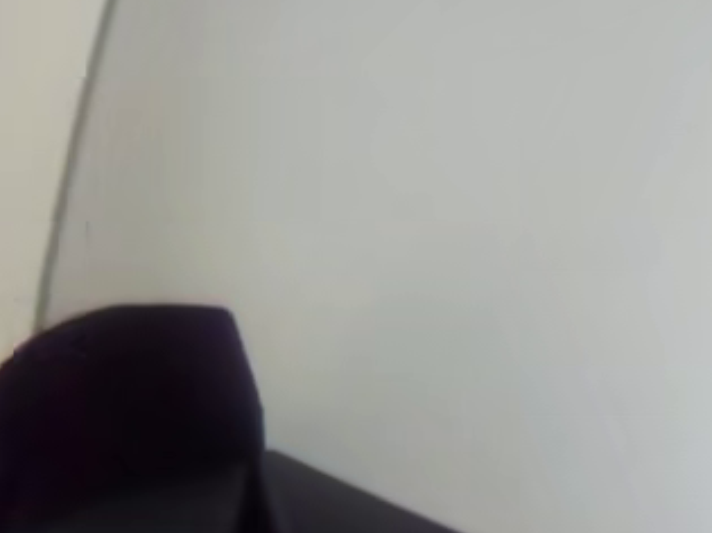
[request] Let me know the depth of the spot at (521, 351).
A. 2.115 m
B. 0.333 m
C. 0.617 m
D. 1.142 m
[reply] C
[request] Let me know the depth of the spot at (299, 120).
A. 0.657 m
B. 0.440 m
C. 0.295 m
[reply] A
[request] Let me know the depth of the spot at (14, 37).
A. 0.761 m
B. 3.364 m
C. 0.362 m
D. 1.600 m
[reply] A
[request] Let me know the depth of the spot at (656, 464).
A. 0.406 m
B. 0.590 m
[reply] B
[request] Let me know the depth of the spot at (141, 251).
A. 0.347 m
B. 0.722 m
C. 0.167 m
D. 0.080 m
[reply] B
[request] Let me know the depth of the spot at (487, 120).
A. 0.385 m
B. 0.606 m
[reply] B
